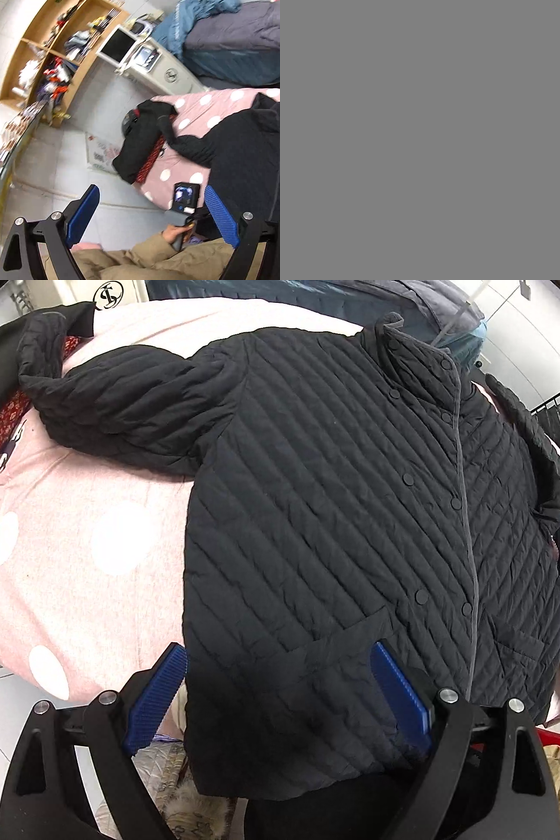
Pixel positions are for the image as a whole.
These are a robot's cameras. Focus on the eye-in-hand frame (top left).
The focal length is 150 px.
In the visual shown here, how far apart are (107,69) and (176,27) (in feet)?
2.906

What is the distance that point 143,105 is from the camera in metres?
1.003

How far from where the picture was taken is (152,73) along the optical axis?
1.184m

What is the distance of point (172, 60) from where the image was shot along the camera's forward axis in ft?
3.869

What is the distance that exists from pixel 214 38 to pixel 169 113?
780 millimetres

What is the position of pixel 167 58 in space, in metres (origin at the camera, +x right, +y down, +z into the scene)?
(0.230, -0.737, 1.154)

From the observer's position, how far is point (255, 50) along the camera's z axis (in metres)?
0.549

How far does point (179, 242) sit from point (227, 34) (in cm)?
126.6

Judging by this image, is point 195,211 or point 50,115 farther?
point 50,115

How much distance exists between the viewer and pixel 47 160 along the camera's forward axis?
104.9 centimetres

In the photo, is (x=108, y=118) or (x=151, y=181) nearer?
(x=151, y=181)

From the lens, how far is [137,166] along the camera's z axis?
0.892 m

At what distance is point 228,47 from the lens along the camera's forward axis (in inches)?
29.62

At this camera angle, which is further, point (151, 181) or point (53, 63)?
point (53, 63)

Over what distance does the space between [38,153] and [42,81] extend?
771 millimetres

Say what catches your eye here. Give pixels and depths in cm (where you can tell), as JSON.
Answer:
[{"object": "white cabinet", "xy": [151, 61], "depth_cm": 113.5}, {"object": "folded black garment", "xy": [142, 138]}, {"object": "wooden shelf", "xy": [51, 50]}, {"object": "tan coat sleeve", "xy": [140, 267]}, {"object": "bed", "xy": [189, 123], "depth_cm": 78.8}]

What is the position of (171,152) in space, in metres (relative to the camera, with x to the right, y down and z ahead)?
(0.177, 0.072, 0.807)

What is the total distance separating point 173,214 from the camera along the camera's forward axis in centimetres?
36.1
